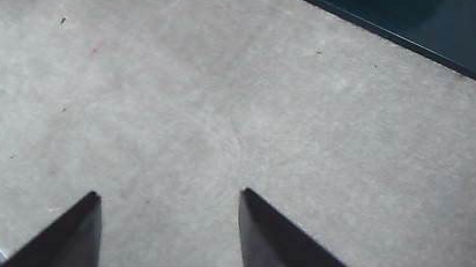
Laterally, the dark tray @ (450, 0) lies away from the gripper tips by 16.9 cm to the right.
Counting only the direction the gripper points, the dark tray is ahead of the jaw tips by 20.7 cm.
